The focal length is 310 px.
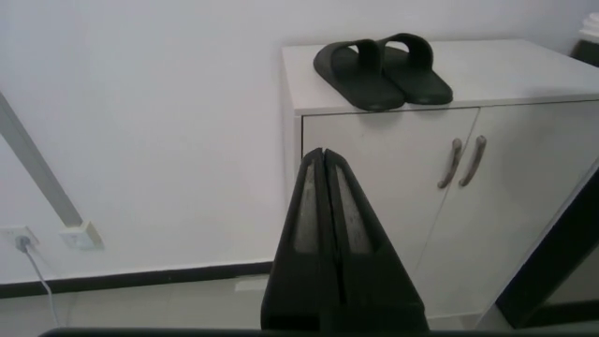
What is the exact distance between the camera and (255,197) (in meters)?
0.854

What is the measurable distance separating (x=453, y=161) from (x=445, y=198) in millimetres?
91

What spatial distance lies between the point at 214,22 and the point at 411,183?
475 mm

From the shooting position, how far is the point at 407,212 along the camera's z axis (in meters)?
0.541

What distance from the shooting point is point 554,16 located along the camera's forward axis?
2.199 ft

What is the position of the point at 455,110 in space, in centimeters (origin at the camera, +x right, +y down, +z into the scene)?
(21.9, -8.4, 41.9)

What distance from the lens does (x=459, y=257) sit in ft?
2.159

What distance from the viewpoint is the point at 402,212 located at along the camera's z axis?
53.9 centimetres

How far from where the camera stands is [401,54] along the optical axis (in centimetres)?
50.6

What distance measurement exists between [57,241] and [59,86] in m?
0.493

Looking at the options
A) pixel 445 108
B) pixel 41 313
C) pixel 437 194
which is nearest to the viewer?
pixel 445 108

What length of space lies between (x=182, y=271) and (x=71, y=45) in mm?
707

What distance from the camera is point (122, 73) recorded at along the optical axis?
2.040 ft

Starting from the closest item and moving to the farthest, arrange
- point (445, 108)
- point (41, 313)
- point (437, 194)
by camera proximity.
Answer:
1. point (445, 108)
2. point (437, 194)
3. point (41, 313)

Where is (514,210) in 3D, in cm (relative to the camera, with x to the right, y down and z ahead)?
(41.4, 7.4, 57.3)

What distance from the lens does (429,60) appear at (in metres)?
0.462

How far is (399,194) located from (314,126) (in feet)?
0.679

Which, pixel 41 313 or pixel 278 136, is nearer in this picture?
pixel 278 136

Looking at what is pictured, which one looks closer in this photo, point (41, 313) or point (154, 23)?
point (154, 23)

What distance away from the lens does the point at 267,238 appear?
37.96 inches

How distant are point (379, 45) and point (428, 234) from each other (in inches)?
14.56

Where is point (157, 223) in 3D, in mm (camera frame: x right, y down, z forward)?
(-401, 149, 870)
